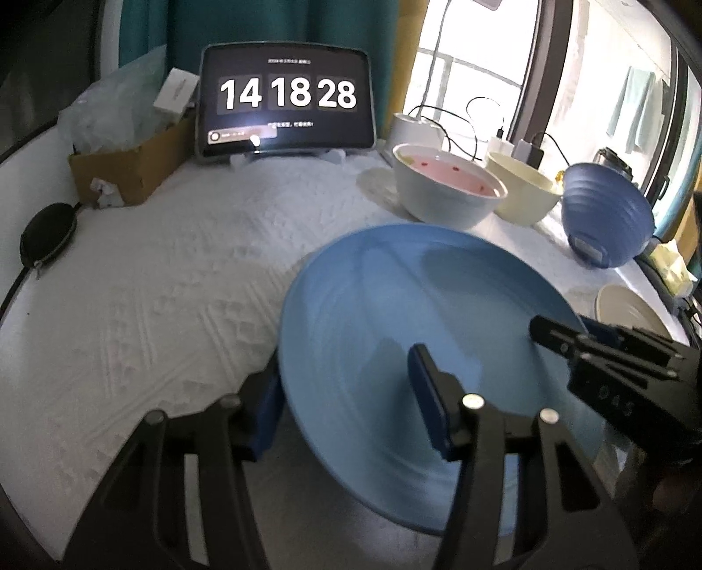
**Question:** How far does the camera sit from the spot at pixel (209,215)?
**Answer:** About 8.4in

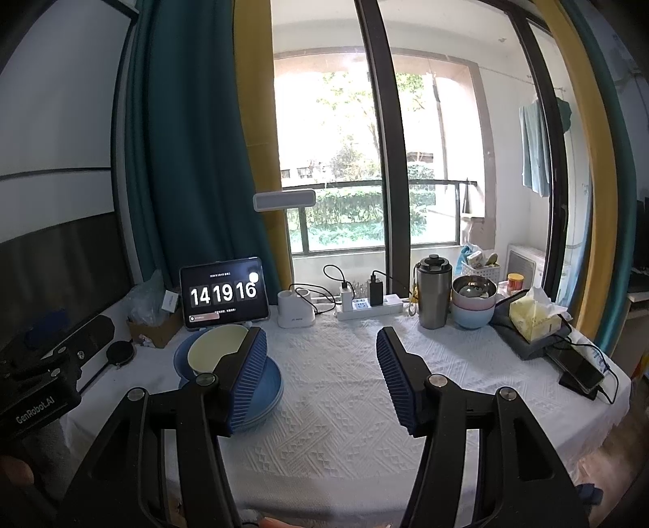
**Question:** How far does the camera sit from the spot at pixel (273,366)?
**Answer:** About 17.0in

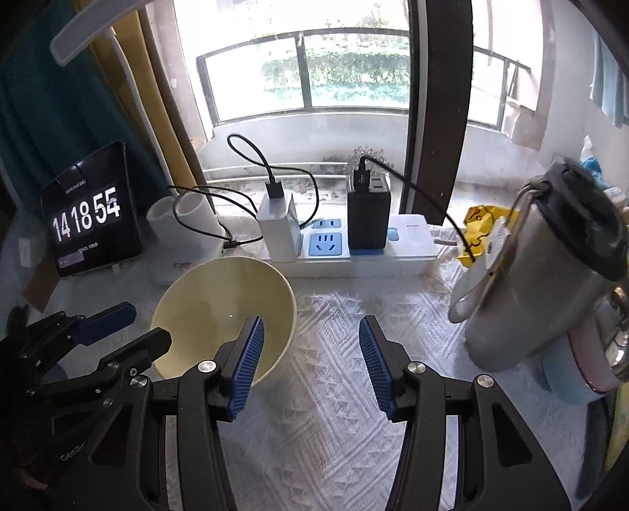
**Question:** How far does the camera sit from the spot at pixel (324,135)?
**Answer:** About 60.4in

